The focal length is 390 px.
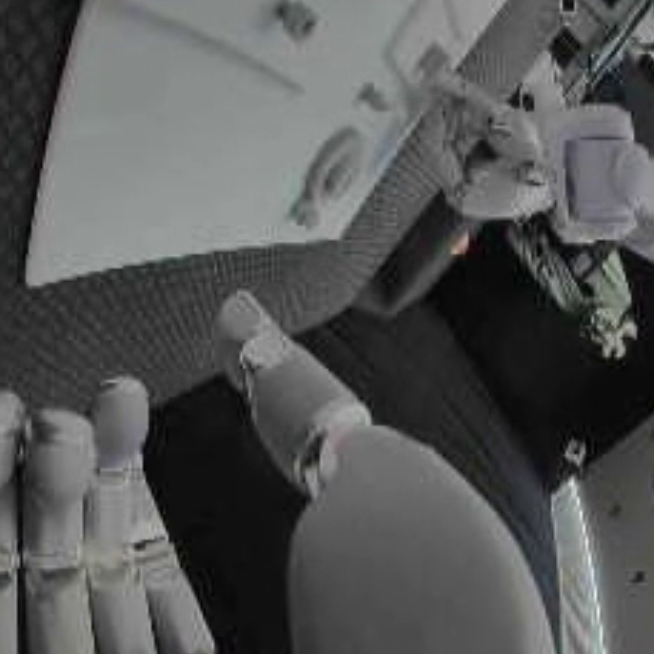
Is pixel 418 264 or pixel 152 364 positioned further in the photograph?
pixel 418 264

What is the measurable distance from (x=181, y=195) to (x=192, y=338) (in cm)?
16.4

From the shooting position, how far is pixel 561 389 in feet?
8.608

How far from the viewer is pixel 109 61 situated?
0.403ft

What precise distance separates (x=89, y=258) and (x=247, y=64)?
0.114 metres

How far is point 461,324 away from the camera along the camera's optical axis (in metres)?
2.598

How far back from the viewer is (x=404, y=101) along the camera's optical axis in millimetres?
357

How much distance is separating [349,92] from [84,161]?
196mm

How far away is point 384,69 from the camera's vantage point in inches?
11.38

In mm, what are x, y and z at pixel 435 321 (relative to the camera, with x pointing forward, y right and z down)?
(2535, 707, -48)

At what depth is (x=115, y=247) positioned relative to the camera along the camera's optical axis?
0.190 m

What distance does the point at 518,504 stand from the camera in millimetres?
2467

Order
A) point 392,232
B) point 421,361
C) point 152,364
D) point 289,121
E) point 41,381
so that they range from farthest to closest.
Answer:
point 421,361
point 392,232
point 152,364
point 289,121
point 41,381

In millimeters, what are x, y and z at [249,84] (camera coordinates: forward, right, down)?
(194, -35, -105)

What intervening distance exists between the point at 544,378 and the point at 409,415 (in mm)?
1264

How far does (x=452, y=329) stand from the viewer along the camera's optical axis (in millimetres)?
2621

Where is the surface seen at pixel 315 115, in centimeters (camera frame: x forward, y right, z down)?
(26.4, -0.3, -11.8)

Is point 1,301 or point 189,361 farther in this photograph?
point 189,361

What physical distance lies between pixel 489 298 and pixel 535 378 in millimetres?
610

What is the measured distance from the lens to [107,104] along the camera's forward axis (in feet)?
0.438

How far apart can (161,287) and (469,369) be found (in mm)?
2599

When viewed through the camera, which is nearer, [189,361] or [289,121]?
[289,121]

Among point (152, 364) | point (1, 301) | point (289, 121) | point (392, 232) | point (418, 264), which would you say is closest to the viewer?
point (1, 301)
